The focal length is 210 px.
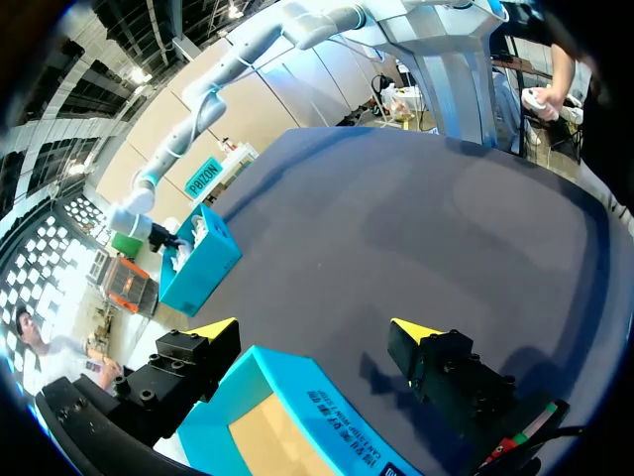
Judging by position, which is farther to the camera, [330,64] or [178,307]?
[330,64]

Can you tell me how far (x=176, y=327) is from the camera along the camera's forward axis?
7.034 ft

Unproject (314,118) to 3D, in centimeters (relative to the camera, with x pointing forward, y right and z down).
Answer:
(226.7, -0.6, -154.0)

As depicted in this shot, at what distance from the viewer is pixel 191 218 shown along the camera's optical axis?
0.794 metres

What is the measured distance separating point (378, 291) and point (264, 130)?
91.54 inches

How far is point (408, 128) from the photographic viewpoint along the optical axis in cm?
183.1

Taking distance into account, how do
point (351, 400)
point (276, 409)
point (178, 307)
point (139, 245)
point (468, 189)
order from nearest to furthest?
point (351, 400)
point (276, 409)
point (468, 189)
point (178, 307)
point (139, 245)

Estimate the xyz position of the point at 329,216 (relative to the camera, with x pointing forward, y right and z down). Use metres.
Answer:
(0.521, 0.036, -0.066)

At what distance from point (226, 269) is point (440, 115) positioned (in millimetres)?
1025

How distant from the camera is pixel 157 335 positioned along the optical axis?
2.391 meters

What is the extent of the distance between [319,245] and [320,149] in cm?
47.4

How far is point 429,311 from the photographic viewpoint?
0.923ft

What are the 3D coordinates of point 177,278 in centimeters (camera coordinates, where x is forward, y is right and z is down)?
(53.0, -41.5, 10.6)

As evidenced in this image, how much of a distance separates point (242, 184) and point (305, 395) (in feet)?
3.306

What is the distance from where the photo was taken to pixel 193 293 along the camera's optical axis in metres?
0.582

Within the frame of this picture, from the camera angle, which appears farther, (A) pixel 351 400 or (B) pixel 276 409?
(B) pixel 276 409

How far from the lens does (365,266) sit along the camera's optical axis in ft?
1.286

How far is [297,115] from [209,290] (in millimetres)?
2270

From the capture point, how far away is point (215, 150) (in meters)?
2.042

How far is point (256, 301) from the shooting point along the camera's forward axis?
0.494m

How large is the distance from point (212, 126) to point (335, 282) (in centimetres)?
229.5

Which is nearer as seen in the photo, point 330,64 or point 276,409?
point 276,409

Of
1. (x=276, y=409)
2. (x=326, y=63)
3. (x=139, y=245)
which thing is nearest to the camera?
(x=276, y=409)
